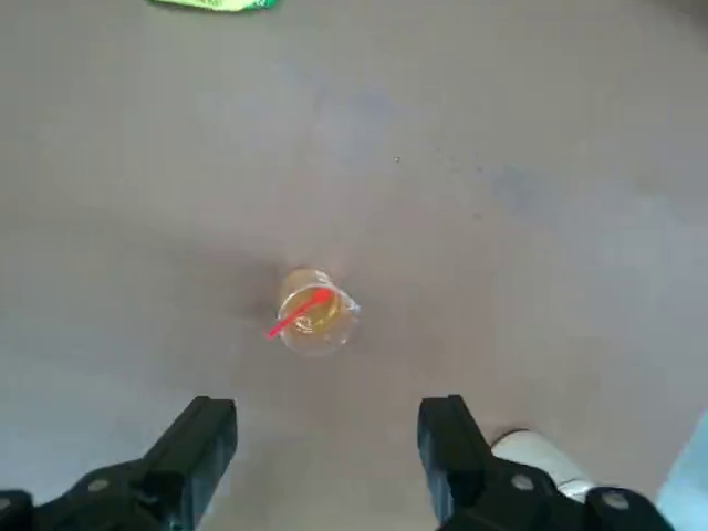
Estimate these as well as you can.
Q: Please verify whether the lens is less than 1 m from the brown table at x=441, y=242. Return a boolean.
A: true
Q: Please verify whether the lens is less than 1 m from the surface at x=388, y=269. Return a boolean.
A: true
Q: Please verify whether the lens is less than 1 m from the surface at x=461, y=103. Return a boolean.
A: true
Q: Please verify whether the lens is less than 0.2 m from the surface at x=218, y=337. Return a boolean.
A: false
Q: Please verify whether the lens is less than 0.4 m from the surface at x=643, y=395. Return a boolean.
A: false
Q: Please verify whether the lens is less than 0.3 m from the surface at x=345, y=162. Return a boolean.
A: false
